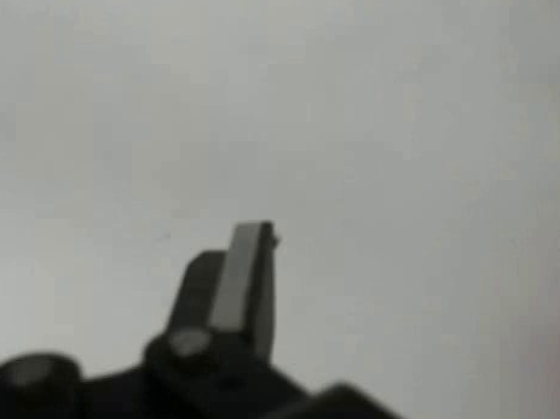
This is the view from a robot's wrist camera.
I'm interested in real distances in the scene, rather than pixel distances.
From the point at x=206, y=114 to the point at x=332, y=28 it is 64 mm.
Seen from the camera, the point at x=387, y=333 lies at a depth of 375 mm.
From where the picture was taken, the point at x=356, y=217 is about 372 mm away.
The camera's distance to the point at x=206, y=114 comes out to 371 mm.
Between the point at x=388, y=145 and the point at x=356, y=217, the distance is 33 mm.
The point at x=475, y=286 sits 373 mm from the camera.
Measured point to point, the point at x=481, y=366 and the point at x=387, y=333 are 43 mm apart.
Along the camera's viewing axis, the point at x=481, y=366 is 375 mm out.
